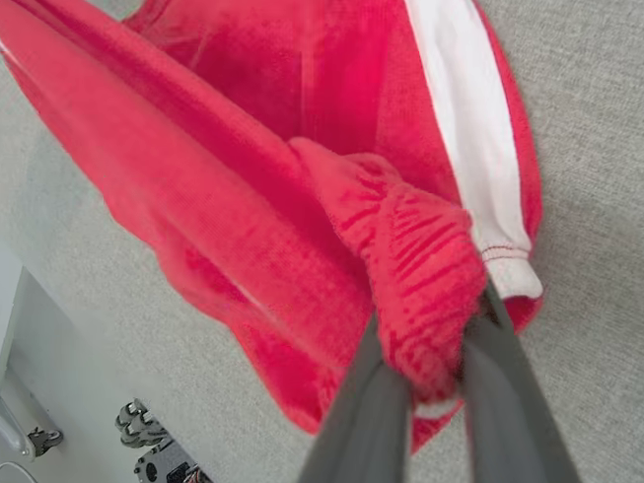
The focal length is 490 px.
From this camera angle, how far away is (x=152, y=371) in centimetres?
30.6

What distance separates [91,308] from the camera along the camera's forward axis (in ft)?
1.124

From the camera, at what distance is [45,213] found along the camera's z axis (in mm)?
380

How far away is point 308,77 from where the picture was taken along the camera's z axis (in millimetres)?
213

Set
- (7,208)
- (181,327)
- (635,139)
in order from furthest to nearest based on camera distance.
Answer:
(7,208)
(181,327)
(635,139)

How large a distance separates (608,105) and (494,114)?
0.129 feet

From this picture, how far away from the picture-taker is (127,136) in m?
0.162

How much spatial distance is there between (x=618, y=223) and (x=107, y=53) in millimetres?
193

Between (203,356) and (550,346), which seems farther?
(203,356)

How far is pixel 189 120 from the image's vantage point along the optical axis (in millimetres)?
179

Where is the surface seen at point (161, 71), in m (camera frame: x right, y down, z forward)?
(-0.056, -0.061, 0.183)

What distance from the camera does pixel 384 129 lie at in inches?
7.53

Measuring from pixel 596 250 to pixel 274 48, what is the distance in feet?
0.540

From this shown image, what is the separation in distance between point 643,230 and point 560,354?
0.050 meters

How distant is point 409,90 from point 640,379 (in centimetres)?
13.1

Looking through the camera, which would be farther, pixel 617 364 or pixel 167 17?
pixel 167 17

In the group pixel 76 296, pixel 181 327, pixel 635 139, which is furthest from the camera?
pixel 76 296

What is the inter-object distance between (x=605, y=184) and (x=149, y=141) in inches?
5.76

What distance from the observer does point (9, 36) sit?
0.613 feet

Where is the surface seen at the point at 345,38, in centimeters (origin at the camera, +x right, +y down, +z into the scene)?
(1.0, -8.6, 20.4)

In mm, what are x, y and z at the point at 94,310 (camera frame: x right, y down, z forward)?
(-141, 43, 340)

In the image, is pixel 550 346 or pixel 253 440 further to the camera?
pixel 253 440

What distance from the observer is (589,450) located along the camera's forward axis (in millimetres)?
152
